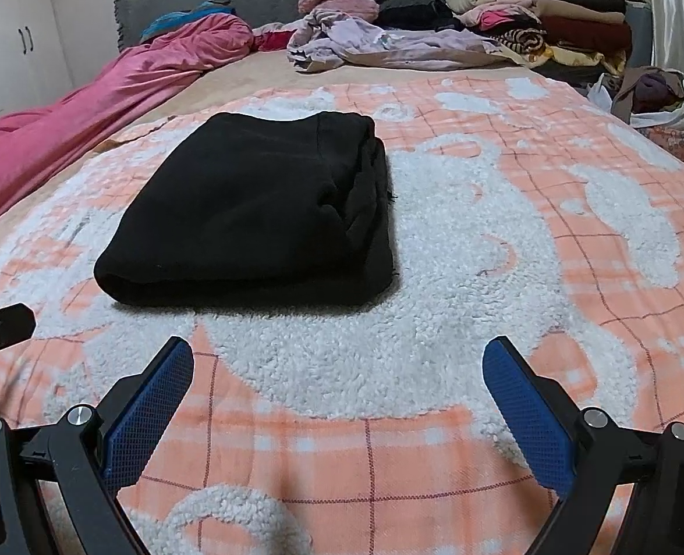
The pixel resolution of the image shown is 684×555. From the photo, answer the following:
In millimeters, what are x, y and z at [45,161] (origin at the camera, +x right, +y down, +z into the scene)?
(-670, -242, 570)

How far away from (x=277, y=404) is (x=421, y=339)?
0.265 ft

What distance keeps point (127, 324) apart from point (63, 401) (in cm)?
7.4

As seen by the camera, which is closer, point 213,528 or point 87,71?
point 213,528

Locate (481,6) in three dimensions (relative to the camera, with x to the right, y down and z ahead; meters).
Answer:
(0.652, -1.212, 1.193)

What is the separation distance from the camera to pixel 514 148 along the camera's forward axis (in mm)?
348

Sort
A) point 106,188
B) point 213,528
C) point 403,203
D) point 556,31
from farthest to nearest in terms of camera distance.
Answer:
1. point 556,31
2. point 106,188
3. point 403,203
4. point 213,528

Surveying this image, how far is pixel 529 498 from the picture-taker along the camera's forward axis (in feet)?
0.396

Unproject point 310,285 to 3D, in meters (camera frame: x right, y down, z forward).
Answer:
(-0.018, 0.005, 0.205)

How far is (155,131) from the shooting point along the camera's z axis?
601mm

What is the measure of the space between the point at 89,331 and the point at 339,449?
0.638 ft

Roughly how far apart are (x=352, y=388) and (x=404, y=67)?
0.820 m

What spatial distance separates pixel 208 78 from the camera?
43.39 inches

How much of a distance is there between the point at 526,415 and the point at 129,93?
1.102m

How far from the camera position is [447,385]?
164 millimetres

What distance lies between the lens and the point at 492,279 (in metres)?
0.205

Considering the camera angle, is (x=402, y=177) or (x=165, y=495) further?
(x=402, y=177)

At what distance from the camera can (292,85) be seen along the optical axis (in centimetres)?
72.6

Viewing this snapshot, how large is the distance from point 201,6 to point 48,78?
1476mm

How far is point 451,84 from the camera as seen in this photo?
58.6 centimetres

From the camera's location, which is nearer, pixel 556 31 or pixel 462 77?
pixel 462 77

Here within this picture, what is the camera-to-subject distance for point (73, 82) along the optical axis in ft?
6.520

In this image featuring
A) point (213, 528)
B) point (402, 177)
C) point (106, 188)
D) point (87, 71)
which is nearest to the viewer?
point (213, 528)
